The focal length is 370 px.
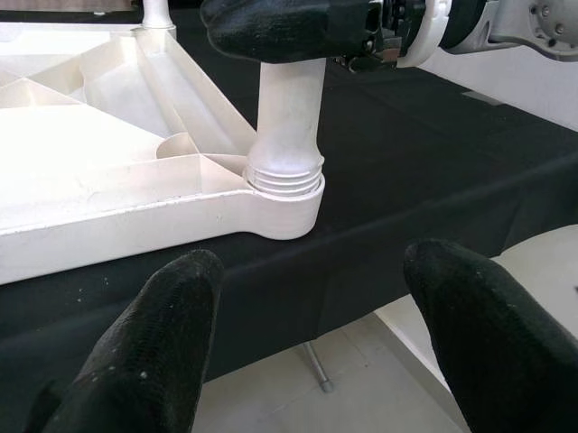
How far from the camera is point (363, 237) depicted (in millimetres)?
270

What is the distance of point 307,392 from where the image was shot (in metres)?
0.844

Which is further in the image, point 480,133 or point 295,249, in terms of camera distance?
point 480,133

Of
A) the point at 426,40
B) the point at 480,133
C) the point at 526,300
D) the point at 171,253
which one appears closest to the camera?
the point at 526,300

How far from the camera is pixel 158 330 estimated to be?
0.065 meters

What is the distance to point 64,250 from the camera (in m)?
0.196

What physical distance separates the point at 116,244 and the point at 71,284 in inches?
1.20

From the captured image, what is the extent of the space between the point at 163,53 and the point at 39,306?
16.29 inches

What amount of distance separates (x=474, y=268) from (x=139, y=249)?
0.187 meters

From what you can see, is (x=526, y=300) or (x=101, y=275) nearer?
(x=526, y=300)

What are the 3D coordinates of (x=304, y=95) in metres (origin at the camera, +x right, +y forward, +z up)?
(0.006, 0.202, 0.066)

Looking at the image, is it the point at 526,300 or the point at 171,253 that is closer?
the point at 526,300

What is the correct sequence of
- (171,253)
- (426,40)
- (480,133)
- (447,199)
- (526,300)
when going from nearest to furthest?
(526,300) < (426,40) < (171,253) < (447,199) < (480,133)

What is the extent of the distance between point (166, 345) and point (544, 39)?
23.0 centimetres

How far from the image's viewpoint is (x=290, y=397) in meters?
0.836

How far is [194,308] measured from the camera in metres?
0.076

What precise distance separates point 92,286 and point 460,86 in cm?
61.7

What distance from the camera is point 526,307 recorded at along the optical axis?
67mm

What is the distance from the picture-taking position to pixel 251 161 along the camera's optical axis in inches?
9.15

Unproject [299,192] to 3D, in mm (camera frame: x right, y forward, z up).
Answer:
(4, 225, 14)

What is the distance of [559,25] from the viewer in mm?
186

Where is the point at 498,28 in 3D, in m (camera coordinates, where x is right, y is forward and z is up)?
(0.106, 0.189, 0.096)

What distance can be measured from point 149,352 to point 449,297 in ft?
0.199
